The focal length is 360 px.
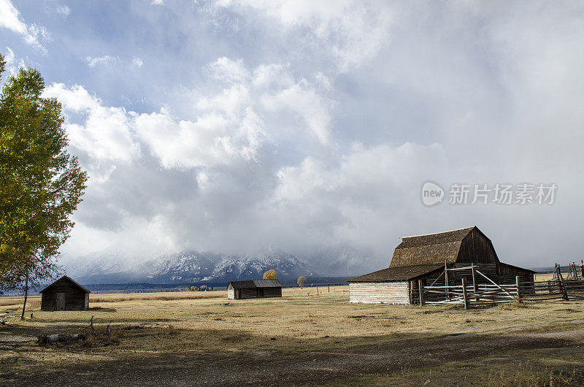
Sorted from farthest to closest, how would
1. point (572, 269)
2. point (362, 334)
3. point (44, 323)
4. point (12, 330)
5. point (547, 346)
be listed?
point (572, 269) > point (44, 323) > point (12, 330) > point (362, 334) > point (547, 346)

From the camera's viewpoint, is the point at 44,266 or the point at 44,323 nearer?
the point at 44,266

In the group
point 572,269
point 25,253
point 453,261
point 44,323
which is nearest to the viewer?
point 25,253

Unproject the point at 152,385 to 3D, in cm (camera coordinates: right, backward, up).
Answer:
(-391, -1020, -537)

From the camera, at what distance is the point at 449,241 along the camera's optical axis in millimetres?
45781

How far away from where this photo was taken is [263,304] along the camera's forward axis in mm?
53344

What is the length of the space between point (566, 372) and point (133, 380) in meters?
12.0

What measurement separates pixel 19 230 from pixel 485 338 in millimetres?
20834

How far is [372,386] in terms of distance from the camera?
358 inches

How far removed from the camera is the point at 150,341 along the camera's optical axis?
1883cm

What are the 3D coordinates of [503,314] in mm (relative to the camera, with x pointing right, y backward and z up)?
(14710, -25344, -8409)

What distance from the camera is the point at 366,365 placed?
11.7 meters

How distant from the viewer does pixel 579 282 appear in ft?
131

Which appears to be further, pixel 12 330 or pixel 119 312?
pixel 119 312

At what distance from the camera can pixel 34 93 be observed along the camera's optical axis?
2020cm

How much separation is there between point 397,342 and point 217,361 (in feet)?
25.6

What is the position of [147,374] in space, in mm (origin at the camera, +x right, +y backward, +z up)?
(-4544, -11477, -5718)

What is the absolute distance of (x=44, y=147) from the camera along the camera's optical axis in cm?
1752

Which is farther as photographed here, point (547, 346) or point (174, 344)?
point (174, 344)

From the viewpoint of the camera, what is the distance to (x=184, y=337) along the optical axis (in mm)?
20016

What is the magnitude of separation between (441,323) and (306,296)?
55008 millimetres

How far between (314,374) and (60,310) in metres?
51.3

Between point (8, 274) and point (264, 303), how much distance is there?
1643 inches
